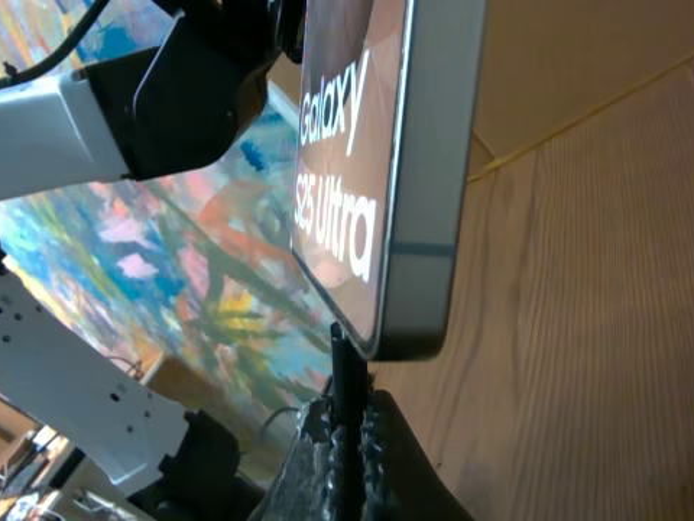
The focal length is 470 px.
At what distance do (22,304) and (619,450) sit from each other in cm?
42.8

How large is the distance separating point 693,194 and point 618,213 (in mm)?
63

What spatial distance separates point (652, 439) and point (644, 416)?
1.7 centimetres

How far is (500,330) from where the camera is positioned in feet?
1.516

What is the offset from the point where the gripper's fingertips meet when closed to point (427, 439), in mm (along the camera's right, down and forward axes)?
(75, 129, 336)

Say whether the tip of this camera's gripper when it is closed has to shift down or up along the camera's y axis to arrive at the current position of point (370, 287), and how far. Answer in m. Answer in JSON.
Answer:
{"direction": "up", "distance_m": 0.031}

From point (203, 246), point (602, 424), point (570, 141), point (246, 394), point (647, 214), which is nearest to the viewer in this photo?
point (602, 424)

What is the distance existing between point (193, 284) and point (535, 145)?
964 mm

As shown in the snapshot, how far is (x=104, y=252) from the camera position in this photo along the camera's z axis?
4.443ft

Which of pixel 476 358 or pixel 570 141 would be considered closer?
pixel 476 358

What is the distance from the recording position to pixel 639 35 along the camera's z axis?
0.561 metres

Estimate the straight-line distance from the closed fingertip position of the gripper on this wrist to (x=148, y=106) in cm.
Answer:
17.6

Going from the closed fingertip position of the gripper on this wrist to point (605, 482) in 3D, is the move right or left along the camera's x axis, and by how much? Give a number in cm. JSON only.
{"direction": "right", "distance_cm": 16.2}

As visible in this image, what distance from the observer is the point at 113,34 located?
842mm

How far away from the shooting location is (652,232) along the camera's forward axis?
0.407m

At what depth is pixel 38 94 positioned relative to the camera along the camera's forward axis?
20.9 cm

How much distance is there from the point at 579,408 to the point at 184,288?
117.9 centimetres

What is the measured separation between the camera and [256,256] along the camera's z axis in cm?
112.4

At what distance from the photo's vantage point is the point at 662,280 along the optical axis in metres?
0.365

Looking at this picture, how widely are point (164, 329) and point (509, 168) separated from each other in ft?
4.109

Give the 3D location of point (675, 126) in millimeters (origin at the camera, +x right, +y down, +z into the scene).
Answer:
(339, -138, 484)

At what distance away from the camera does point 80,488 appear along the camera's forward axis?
1233mm

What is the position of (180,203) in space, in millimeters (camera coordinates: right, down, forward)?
(-392, -134, 1091)

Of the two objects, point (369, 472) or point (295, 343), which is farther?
point (295, 343)

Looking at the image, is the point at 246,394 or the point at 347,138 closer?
the point at 347,138

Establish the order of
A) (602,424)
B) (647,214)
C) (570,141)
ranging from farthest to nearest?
(570,141), (647,214), (602,424)

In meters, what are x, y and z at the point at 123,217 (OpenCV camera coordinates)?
(-0.584, -0.112, 1.211)
